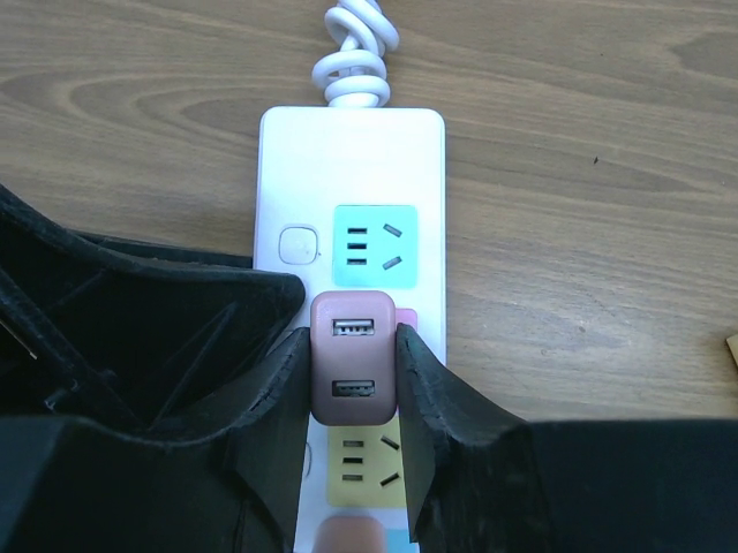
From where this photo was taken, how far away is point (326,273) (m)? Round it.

Roughly 0.18 m.

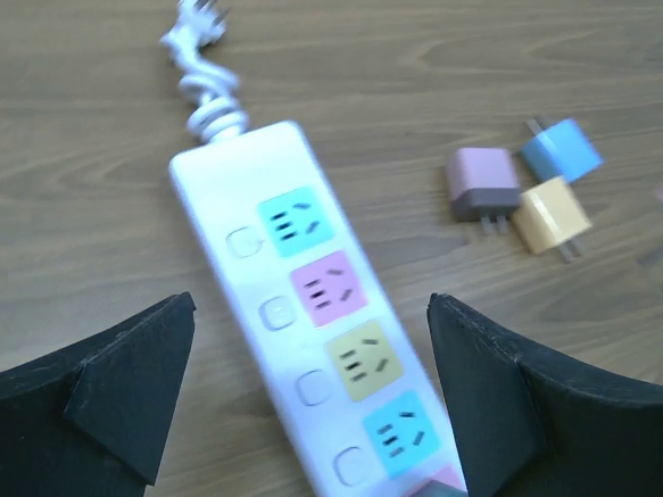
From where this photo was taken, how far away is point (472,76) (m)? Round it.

Roughly 0.36 m.

